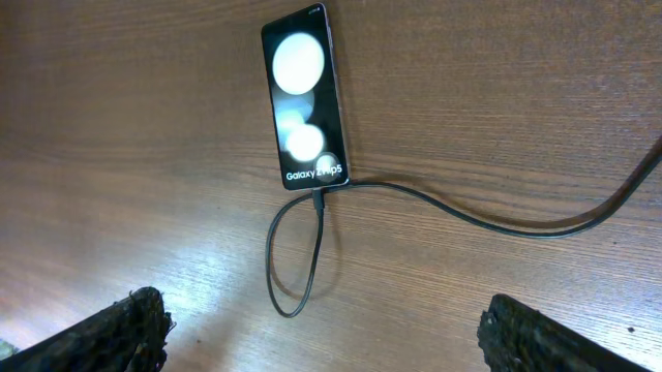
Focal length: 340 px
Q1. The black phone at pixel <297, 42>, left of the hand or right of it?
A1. left

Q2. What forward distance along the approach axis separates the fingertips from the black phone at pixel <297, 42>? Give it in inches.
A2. 10.5

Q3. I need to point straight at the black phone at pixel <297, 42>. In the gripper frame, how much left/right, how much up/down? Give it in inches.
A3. 1.2 left and 2.4 up

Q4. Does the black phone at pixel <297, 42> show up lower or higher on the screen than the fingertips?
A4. higher

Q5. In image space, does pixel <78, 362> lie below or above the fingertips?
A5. below

